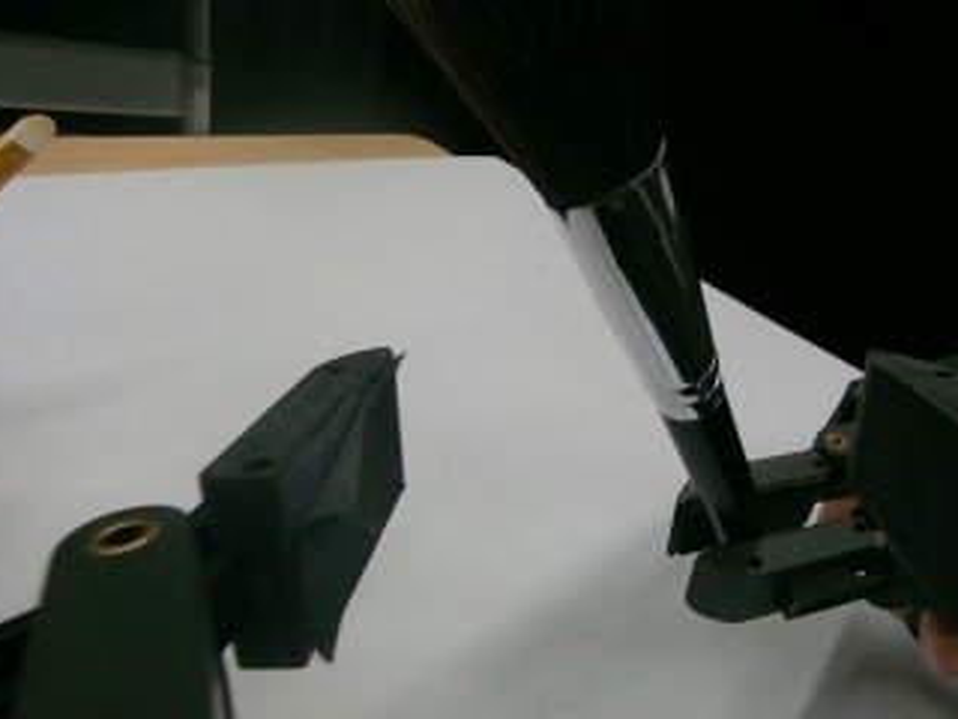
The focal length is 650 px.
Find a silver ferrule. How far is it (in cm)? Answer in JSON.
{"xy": [624, 232], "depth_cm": 7.7}
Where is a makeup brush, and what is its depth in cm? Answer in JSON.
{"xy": [591, 169], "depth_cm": 7.0}
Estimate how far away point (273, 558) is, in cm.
6.3
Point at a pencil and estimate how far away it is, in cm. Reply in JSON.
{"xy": [4, 157], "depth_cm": 14.2}
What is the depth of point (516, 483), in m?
0.27
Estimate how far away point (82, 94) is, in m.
1.42
